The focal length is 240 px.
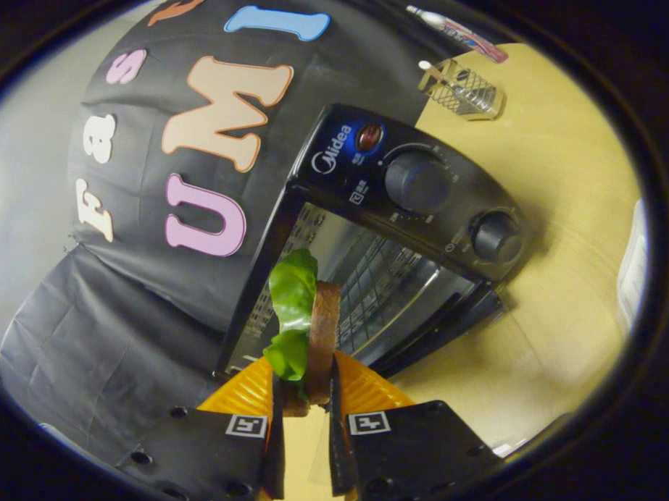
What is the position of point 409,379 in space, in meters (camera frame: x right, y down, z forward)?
(0.089, 0.161, 0.218)

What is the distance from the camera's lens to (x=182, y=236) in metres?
0.700

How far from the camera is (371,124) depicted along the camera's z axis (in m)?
0.099

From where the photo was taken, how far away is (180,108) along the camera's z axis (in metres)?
0.437

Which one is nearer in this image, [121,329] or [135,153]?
[135,153]

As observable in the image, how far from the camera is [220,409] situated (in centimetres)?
6.1

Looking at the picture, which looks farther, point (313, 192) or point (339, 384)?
point (313, 192)

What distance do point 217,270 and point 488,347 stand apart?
846mm

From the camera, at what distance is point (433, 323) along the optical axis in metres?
0.197

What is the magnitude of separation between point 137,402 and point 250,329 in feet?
2.838

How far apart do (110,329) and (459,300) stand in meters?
1.115

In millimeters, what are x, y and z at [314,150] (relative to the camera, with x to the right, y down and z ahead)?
(-9, -56, 107)

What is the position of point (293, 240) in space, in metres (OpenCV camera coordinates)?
(-0.026, -0.008, 0.147)

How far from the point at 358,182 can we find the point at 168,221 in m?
0.798

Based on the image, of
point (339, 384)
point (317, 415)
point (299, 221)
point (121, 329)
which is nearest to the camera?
point (339, 384)

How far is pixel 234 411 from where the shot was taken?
62 millimetres

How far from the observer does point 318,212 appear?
137 millimetres

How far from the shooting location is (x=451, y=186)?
0.110 m

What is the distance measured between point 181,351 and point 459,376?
3.043ft

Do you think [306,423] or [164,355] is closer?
[306,423]

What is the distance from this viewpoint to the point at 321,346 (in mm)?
105

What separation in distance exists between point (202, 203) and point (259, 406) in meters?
0.712

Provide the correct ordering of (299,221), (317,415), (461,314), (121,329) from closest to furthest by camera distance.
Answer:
(299,221), (461,314), (317,415), (121,329)
